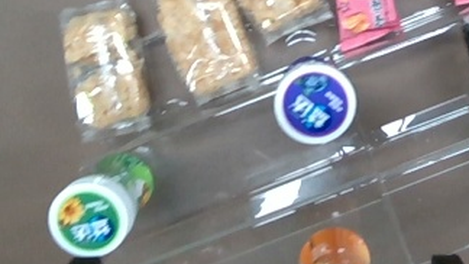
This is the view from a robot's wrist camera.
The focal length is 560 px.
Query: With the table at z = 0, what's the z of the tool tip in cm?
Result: I'd estimate 39.6 cm.
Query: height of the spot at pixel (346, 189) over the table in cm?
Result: Its height is 0.0 cm.
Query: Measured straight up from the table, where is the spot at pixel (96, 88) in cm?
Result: It's 5.3 cm up.
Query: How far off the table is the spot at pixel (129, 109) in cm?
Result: Its height is 5.4 cm.
